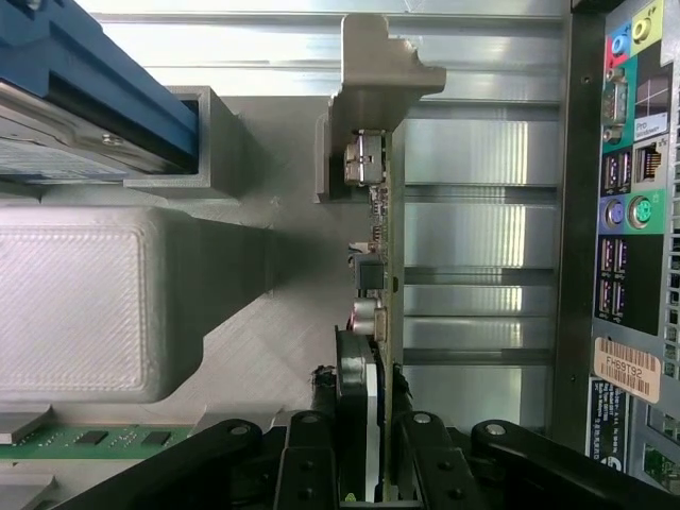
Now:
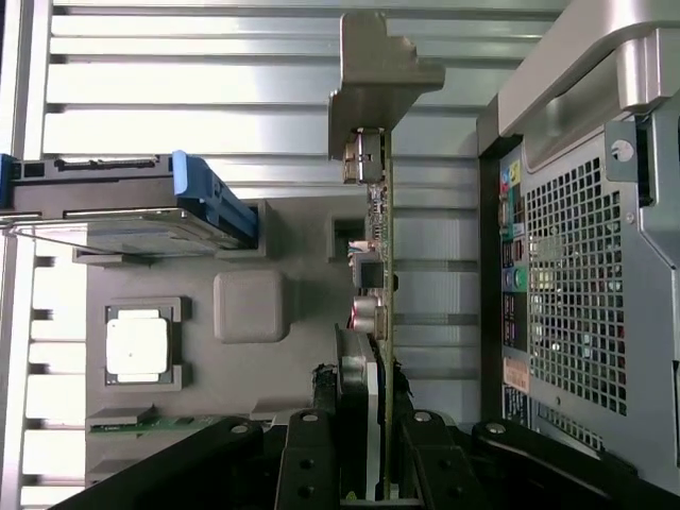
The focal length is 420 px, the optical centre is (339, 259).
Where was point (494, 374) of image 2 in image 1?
[577, 361]
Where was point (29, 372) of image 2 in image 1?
out of view
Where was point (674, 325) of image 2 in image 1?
out of view
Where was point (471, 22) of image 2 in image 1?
out of view
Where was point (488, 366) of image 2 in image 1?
[567, 349]
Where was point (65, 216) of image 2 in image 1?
out of view
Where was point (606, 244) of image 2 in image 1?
out of view
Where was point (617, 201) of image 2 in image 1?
out of view
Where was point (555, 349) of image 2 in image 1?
out of view
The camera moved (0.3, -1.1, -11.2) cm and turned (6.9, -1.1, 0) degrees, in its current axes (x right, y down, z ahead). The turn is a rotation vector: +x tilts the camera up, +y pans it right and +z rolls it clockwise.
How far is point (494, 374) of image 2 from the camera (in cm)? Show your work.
Same point in image 1: (577, 361)
Lens distortion: small
Without the rotation = (577, 361) rotated by (-6.9, 1.1, 0) degrees = (597, 418)
Disparity in x = 597 - 494 = 103 px
Pixels from centre = 597 - 339 = 258 px
Depth = (focal length * move right - pixels from centre * move ahead) / disparity = (420 * 0.3 - 258 * (-11.2)) / 103 = (126 - (-2889.6)) / 103 = 3015.6 / 103 = 29.3 cm
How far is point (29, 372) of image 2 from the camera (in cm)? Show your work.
Same point in image 1: out of view, so can't triangulate
Depth: about 31.2 cm
